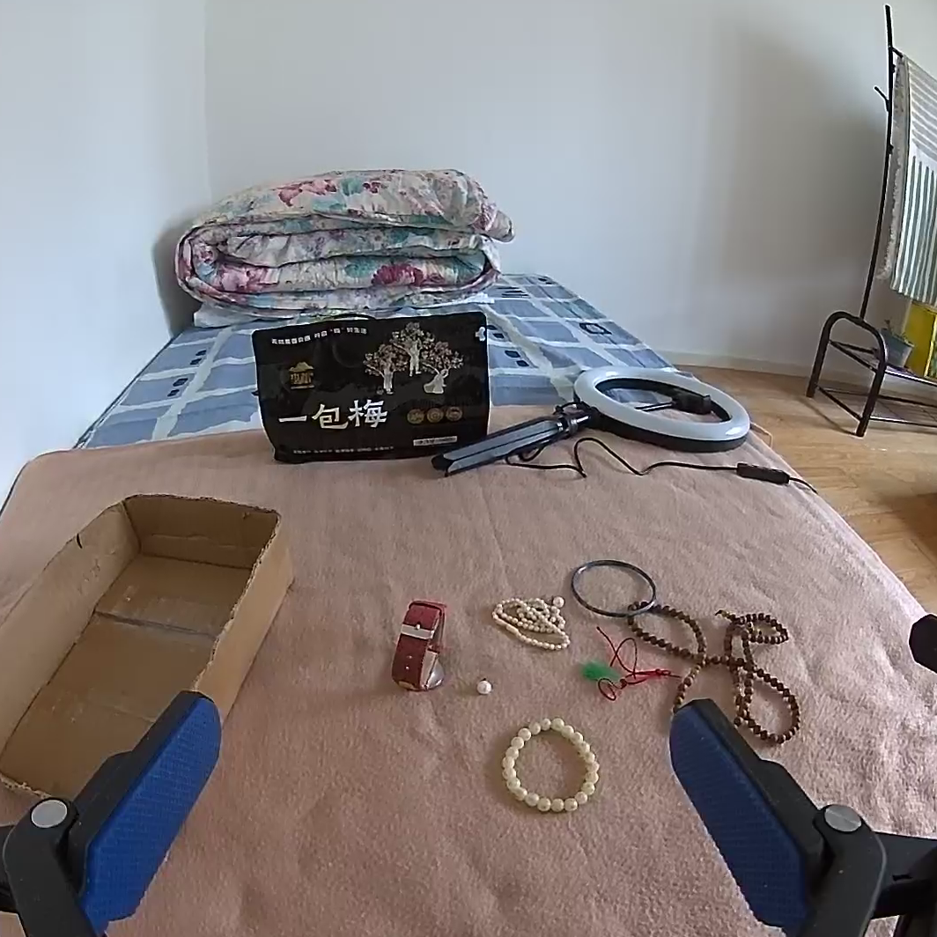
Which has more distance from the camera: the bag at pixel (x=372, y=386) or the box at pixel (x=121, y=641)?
the bag

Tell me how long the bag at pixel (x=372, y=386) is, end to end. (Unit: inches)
approx. 9.4 in

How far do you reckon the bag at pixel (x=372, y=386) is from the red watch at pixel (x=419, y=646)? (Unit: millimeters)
approx. 314 mm

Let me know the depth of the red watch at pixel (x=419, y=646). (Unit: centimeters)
approx. 31.6 cm

